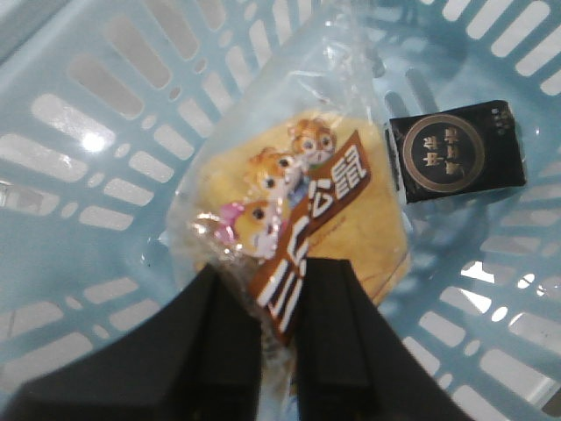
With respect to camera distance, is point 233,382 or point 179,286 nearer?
point 233,382

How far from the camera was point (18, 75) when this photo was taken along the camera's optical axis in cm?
14.0

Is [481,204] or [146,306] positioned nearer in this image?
[146,306]

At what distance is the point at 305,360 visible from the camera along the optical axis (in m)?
0.08

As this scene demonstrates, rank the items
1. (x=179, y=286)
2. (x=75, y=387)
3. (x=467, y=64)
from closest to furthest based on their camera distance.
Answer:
(x=75, y=387) < (x=179, y=286) < (x=467, y=64)

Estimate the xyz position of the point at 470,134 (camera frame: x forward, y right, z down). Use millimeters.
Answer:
(259, 113, -34)

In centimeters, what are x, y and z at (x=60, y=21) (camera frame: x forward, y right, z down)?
(13.9, -7.1, -5.4)

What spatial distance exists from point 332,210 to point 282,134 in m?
0.03

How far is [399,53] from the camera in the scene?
0.30m

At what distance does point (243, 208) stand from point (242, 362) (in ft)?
0.11

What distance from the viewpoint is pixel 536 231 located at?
220mm

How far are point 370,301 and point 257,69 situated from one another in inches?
8.01

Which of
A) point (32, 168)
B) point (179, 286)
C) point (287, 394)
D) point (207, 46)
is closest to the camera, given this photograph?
point (287, 394)

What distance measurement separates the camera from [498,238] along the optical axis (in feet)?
0.81

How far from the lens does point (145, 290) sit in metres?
0.26

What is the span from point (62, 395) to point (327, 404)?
4.0cm

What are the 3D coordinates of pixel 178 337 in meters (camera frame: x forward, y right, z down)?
(0.077, -0.018, 0.026)

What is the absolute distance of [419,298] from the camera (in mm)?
266

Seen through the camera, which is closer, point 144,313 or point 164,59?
point 164,59

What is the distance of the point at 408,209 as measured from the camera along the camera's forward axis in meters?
0.28

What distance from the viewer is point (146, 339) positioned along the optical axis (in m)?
0.08

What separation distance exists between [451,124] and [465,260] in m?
0.08

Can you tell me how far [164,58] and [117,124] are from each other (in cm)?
3.7
